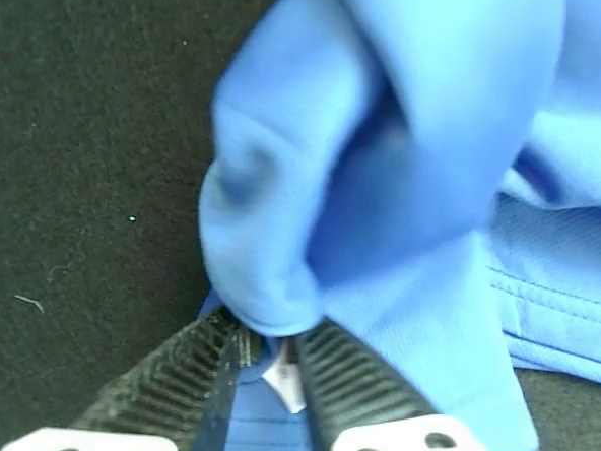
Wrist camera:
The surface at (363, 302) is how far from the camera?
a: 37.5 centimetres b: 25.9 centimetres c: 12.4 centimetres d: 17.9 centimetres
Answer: c
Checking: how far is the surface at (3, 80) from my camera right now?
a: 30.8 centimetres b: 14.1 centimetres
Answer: b
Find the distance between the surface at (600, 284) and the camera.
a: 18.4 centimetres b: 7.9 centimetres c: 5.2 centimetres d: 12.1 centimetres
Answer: d
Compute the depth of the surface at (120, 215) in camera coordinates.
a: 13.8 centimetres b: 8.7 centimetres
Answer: a
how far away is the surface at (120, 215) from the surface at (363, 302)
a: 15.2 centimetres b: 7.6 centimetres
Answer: b
